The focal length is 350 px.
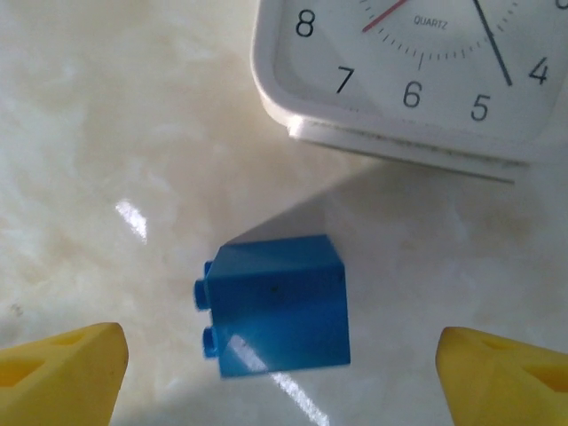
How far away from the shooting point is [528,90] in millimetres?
88

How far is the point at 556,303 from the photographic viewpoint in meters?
0.134

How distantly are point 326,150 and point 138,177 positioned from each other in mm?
65

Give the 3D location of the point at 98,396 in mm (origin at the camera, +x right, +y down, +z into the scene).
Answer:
(-42, 43, 81)

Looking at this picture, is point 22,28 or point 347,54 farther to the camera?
point 22,28

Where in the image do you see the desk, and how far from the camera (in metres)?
[107, 133], 0.117 metres

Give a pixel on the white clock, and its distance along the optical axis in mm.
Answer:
(408, 72), 88 mm

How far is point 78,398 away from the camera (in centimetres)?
7.3

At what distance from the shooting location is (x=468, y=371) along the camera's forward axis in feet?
0.262

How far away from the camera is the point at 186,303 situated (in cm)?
13.0

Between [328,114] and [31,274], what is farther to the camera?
[31,274]

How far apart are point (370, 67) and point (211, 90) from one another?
0.172 ft

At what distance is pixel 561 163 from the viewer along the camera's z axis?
0.123 m

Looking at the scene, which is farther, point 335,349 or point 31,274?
point 31,274

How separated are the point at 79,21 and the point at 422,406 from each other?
189 millimetres

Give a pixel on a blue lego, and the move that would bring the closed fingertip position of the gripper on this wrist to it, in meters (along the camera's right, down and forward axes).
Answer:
(280,306), offset (0.000, -0.009, 0.002)

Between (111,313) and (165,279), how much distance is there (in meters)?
0.025

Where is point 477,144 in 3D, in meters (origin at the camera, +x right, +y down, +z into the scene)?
(0.047, -0.017, 0.081)

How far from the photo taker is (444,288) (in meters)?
0.132

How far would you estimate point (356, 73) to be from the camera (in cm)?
8.9
